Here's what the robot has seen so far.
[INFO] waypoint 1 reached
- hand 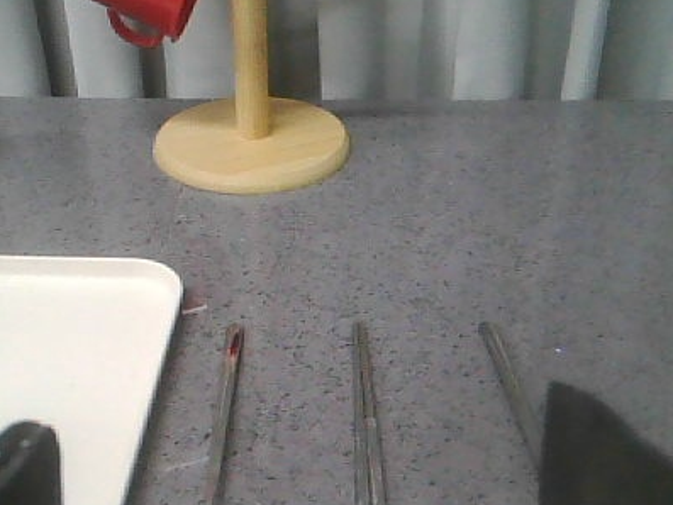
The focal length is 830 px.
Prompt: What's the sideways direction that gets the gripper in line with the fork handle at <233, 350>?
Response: left

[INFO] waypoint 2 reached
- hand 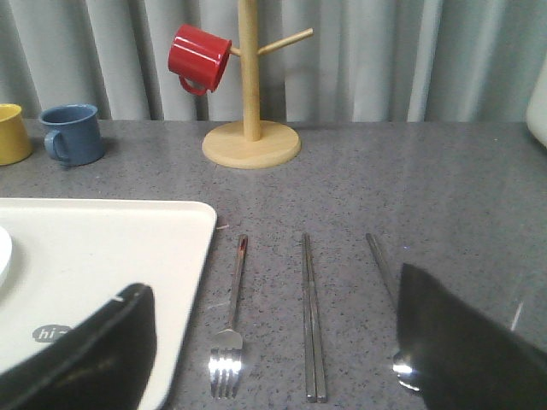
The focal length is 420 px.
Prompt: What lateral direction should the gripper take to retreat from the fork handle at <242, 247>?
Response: right

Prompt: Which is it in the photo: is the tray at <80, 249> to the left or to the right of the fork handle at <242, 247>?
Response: left

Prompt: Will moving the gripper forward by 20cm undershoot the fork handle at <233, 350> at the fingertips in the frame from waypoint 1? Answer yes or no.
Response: yes

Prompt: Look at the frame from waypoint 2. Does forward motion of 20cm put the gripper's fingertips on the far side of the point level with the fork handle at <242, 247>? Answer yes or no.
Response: no

